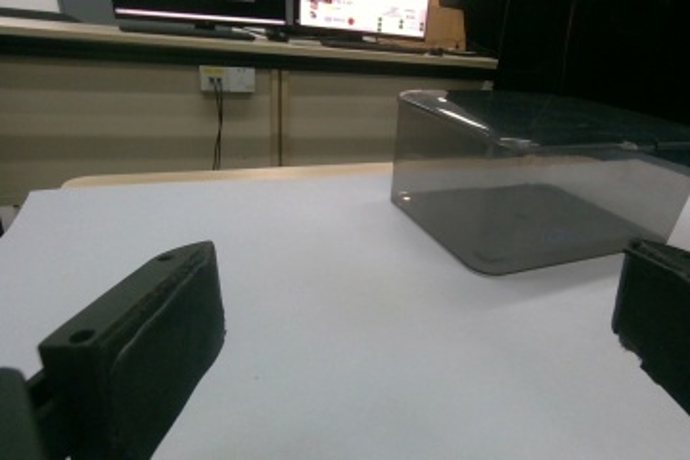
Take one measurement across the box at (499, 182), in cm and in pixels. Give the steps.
True span ≈ 25.2 cm
Endpoints: (394, 176), (687, 195)
Span in pixels = √((687 − 394)² + (195 − 176)²) = 294 px
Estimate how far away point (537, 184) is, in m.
0.276
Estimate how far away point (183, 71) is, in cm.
127.7
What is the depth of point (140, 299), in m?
0.066
